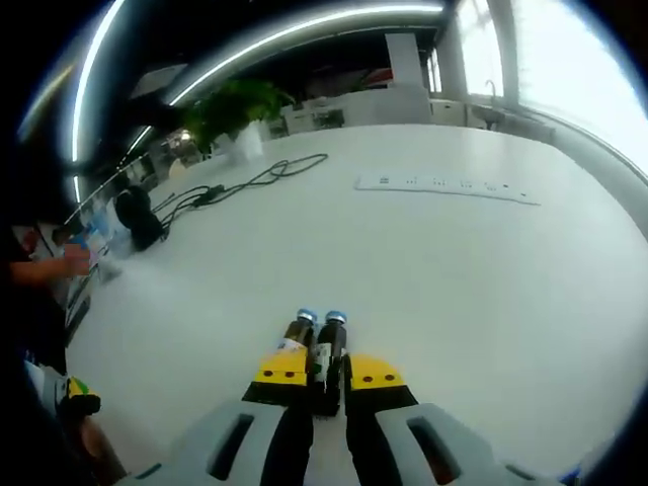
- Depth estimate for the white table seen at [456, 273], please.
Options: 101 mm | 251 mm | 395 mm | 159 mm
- 159 mm
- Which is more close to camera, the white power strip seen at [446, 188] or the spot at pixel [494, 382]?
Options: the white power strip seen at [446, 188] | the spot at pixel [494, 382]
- the spot at pixel [494, 382]
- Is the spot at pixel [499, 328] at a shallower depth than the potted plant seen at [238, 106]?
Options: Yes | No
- Yes
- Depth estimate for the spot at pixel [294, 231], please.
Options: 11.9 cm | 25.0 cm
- 25.0 cm
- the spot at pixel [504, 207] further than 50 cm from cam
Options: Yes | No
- No
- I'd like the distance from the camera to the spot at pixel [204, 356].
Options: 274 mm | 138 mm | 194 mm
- 138 mm
